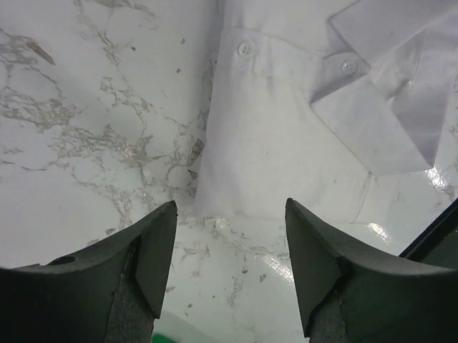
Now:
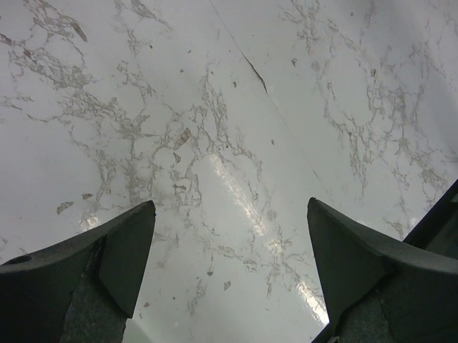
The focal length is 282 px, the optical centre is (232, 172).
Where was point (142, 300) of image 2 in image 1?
[185, 302]
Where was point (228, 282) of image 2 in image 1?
[263, 275]
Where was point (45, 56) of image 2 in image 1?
[14, 96]
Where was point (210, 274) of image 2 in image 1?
[245, 271]
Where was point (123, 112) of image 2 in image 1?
[122, 139]
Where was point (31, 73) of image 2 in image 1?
[7, 120]
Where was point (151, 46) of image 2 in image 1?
[133, 48]
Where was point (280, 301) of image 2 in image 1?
hidden
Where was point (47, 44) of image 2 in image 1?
[11, 80]
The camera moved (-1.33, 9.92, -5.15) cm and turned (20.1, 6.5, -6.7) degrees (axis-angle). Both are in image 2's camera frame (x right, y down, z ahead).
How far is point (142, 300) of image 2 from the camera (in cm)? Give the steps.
Same point in image 1: (185, 302)
Lens distortion: small
Without the rotation = (185, 302) rotated by (-20.1, -6.5, 6.7) degrees = (106, 449)
Shift in y = 449 - 300 = 149 px
Pixels from centre = 449 - 172 = 277 px
Depth = (focal length * move down - pixels from centre * move ahead) / shift = (282 * 9.92 - 277 * (-5.15)) / 149 = (2797.44 - (-1426.55)) / 149 = 4223.99 / 149 = 28.3 cm
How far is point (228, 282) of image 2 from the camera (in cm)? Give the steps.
Same point in image 1: (263, 275)
Lens distortion: small
Without the rotation = (263, 275) rotated by (-20.1, -6.5, 6.7) degrees = (212, 411)
Shift in y = 411 - 282 = 129 px
Pixels from centre = 411 - 172 = 239 px
Depth = (focal length * move down - pixels from centre * move ahead) / shift = (282 * 9.92 - 239 * (-5.15)) / 129 = (2797.44 - (-1230.85)) / 129 = 4028.29 / 129 = 31.2 cm
